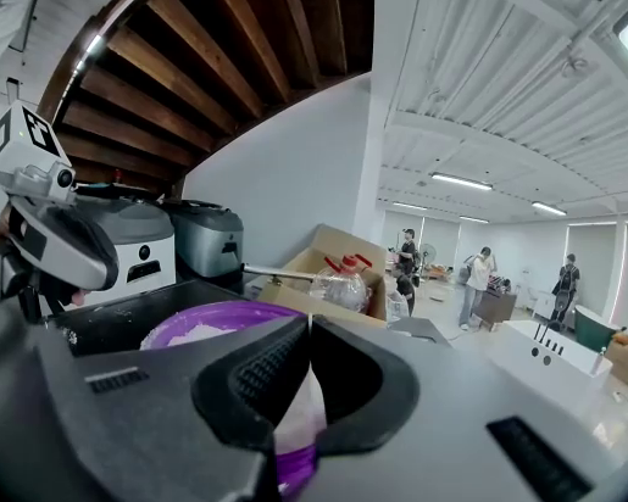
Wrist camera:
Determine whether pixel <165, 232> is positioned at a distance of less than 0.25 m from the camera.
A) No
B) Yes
A) No

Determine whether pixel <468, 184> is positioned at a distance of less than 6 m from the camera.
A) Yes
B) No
A) Yes

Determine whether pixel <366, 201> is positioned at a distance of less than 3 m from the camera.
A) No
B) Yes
B) Yes

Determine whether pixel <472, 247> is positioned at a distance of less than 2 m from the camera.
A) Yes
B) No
B) No

